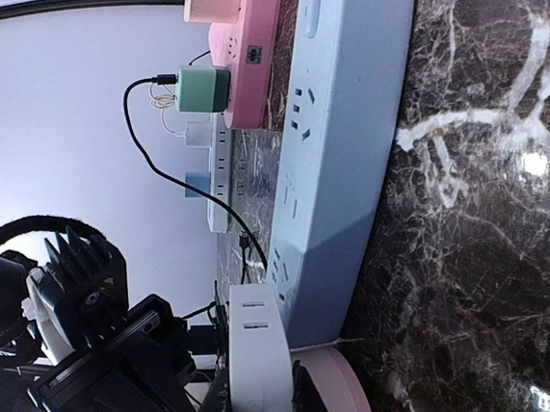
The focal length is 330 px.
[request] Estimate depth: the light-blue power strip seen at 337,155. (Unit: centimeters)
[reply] About 10.0 cm
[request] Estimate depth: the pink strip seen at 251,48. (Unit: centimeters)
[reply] About 25.1 cm
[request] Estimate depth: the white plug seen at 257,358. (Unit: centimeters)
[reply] About 8.0 cm
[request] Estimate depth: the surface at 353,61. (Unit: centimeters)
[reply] About 8.8 cm
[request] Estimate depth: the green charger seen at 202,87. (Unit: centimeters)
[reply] About 27.2 cm
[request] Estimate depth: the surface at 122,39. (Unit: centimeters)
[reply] About 67.4 cm
